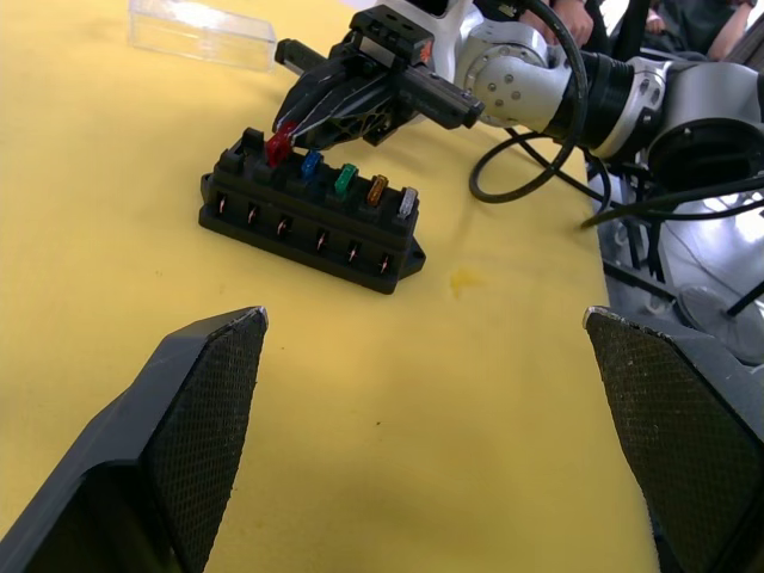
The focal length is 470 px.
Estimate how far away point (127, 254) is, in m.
0.198
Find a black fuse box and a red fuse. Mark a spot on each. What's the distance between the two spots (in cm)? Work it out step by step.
Black fuse box: at (290, 214), depth ≈ 20.8 cm
Red fuse: at (279, 143), depth ≈ 21.3 cm
Difference across the image ≈ 3.3 cm
Depth difference = 21.3 − 20.8 = 0.5 cm
Straight-line distance = √(difference across the image² + depth difference²) = √(3.3² + 0.5²) = 3.3 cm
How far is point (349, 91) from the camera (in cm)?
24.0
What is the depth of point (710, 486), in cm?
6.5
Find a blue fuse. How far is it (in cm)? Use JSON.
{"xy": [314, 158], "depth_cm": 21.6}
